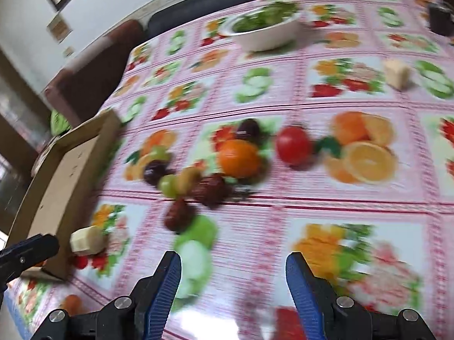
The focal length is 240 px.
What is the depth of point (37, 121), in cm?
234.2
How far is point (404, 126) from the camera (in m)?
0.17
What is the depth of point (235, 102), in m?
0.29
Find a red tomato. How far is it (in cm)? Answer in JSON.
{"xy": [293, 144], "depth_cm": 18.1}
